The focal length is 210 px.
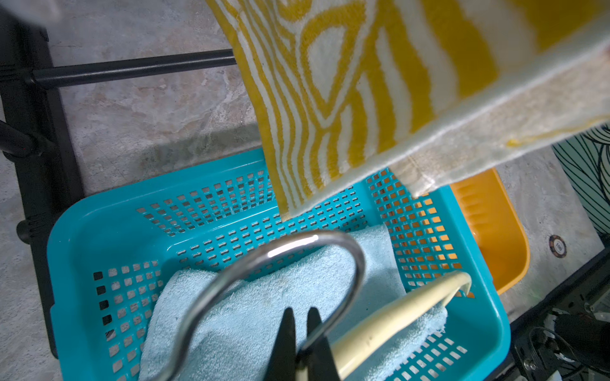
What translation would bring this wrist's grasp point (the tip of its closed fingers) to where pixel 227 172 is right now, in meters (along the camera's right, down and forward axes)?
(-0.067, -0.069, 0.097)

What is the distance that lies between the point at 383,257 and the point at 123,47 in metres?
0.441

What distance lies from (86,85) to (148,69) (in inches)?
2.89

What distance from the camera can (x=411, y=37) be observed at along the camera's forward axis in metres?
0.059

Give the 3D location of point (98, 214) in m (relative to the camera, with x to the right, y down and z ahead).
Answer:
(-0.151, 0.014, 0.159)

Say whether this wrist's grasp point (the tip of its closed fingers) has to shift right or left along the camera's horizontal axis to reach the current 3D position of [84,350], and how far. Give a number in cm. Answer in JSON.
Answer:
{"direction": "left", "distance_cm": 14.2}

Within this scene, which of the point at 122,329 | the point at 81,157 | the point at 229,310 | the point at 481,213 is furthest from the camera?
the point at 481,213

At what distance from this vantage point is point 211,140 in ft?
0.960

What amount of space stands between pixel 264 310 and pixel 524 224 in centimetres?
50.0

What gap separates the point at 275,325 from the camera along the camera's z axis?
237 mm

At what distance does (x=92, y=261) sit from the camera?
16.5 centimetres

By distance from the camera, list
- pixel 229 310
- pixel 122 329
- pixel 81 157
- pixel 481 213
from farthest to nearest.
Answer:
pixel 481 213 > pixel 81 157 > pixel 229 310 > pixel 122 329

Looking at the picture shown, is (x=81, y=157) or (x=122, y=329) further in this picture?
(x=81, y=157)

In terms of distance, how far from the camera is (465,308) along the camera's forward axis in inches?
9.29

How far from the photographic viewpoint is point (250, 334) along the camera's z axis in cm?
23.0

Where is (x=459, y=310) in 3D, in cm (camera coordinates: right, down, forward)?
(17.9, 12.3, 24.1)

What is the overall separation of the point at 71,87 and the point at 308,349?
0.384 meters

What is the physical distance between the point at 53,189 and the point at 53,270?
119 mm

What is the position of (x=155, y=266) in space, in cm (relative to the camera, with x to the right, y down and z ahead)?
(-15.9, 7.4, 23.4)

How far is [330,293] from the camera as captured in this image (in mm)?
257

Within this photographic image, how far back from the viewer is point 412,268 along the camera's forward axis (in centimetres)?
28.6

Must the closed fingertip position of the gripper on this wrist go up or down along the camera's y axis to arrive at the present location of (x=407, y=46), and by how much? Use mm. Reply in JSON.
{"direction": "up", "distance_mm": 90}

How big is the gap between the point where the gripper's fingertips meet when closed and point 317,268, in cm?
16.6

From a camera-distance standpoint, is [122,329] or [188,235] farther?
[188,235]

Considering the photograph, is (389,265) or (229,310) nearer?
(229,310)

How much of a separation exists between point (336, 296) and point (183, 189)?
20.2cm

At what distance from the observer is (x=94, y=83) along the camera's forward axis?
270mm
